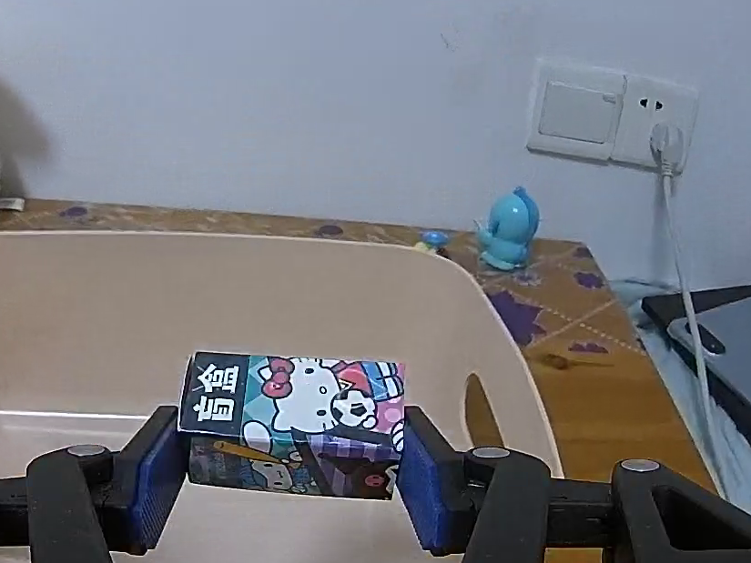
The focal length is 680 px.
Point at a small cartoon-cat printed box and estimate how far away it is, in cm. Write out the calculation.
Location: (267, 422)
Edges: (287, 492), (294, 357)
Size in pixels = sqrt((294 - 287)**2 + (492 - 357)**2) = 135 px
True size ~ 2.8 cm
Distance = focal length * true size / size in pixels = 680 * 2.8 / 135 = 14.1 cm
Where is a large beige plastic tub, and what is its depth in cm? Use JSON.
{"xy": [29, 344], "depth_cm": 36.4}
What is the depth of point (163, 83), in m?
0.608
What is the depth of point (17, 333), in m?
0.360
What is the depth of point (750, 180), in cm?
60.3
